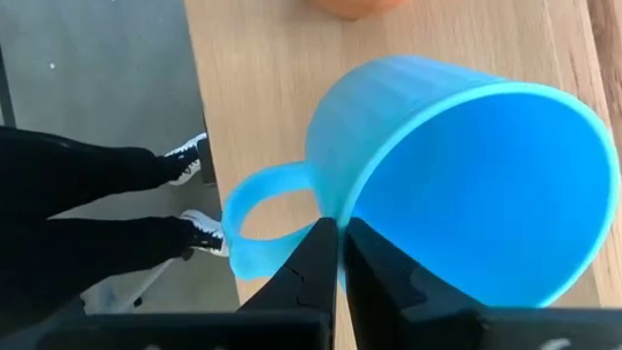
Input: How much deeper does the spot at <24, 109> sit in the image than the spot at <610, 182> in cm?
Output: 130.3
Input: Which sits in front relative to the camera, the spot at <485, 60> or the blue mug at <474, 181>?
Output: blue mug at <474, 181>
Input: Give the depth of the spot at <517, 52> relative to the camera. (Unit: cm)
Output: 18.6
